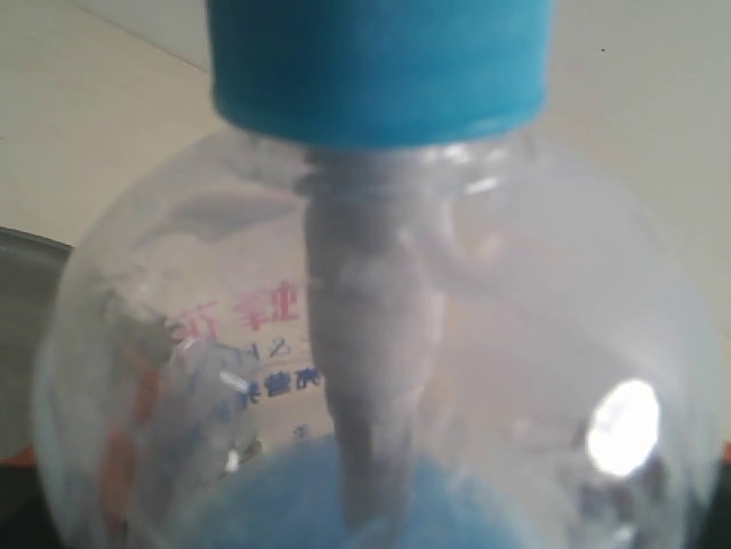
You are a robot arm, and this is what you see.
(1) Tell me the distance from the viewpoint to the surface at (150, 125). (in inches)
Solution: Roughly 16.6 in.
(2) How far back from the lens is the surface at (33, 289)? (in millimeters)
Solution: 263 mm.
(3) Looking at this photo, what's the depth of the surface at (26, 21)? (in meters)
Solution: That's 0.475 m.
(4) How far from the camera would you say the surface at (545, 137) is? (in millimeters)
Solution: The surface at (545, 137) sits about 473 mm away.
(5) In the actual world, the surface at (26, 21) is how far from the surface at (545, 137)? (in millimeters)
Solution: It's about 445 mm.
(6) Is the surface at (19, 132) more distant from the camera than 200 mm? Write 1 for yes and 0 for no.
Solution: 1
